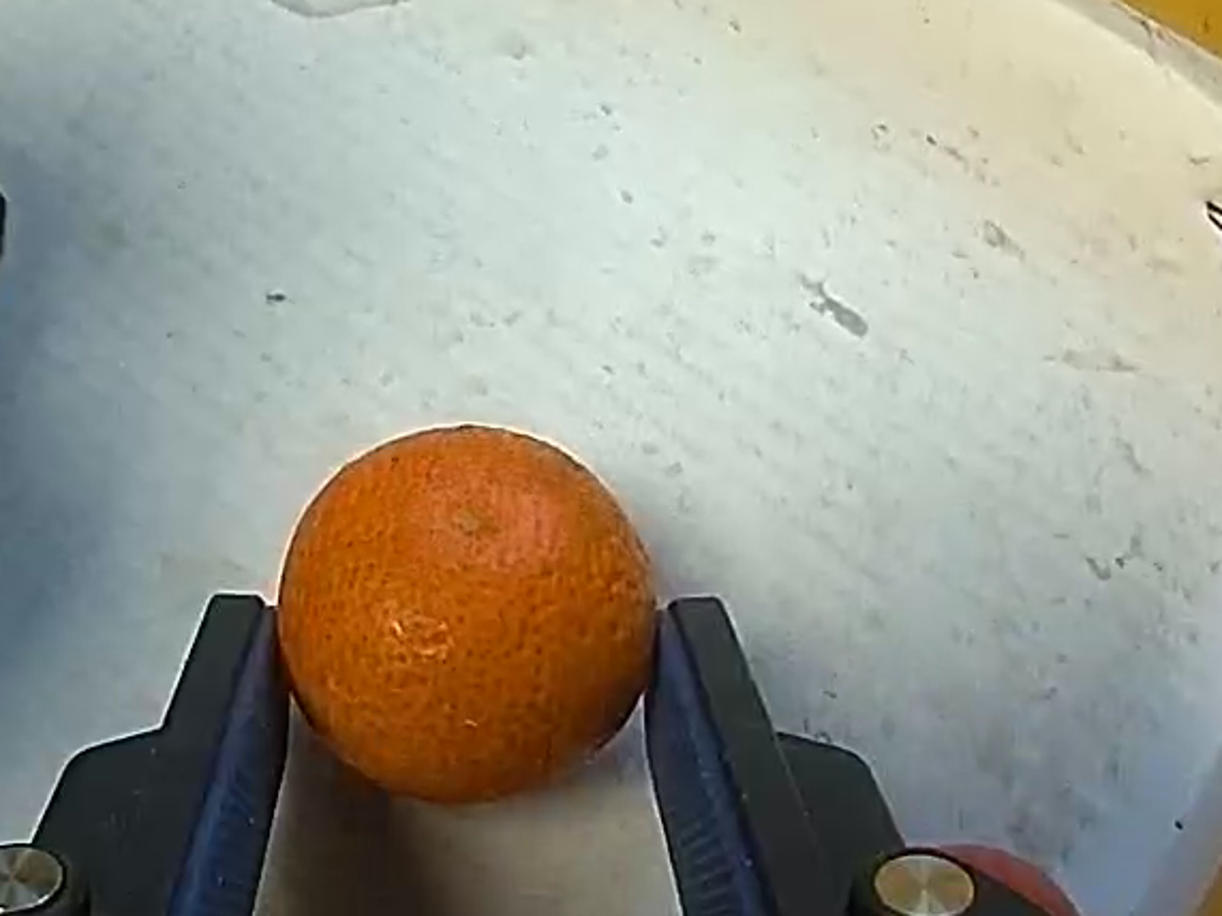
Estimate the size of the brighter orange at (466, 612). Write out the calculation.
Actual span ≈ 3.3 cm
Opposite edges: (466, 429), (466, 801)
Span in the image = 801 - 429 = 372 px
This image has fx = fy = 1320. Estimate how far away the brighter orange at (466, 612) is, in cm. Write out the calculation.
Distance = focal length * actual span / span in the image = 1320 * 3.3 / 372 = 11.7 cm
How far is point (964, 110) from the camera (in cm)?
16.5
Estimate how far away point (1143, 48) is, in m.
0.17
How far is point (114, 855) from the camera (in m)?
0.08
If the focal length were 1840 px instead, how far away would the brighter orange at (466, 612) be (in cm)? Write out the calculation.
Distance = focal length * actual span / span in the image = 1840 * 3.3 / 372 = 16.3 cm
